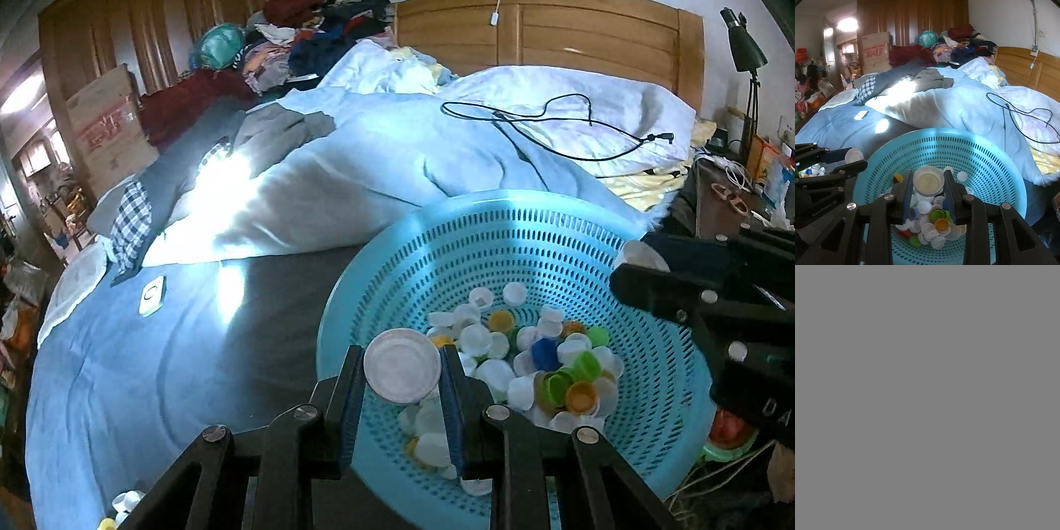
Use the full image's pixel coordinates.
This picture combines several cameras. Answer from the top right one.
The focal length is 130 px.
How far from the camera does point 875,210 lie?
58 millimetres

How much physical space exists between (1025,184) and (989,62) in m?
1.421

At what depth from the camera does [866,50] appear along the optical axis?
1.391 meters

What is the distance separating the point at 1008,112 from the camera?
45.3cm

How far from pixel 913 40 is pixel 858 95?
1.580 m

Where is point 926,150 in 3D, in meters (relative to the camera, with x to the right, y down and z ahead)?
(-0.004, 0.053, 0.373)

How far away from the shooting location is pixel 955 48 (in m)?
1.389

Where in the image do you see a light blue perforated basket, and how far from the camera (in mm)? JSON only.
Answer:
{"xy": [1000, 167], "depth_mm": 267}

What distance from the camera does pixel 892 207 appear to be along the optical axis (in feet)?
0.219

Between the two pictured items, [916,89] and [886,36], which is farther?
[886,36]

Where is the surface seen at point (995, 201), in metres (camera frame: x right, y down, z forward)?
(0.172, 0.172, 0.248)

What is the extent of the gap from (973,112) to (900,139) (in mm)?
307

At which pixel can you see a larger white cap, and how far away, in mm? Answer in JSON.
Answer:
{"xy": [928, 180], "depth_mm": 111}

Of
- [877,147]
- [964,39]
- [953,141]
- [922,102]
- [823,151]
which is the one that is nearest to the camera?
[823,151]

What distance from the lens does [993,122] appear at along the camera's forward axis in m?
0.437

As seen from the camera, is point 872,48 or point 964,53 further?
point 872,48

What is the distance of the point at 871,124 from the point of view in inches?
24.18

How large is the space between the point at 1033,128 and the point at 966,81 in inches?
27.81

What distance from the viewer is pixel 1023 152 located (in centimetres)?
31.8
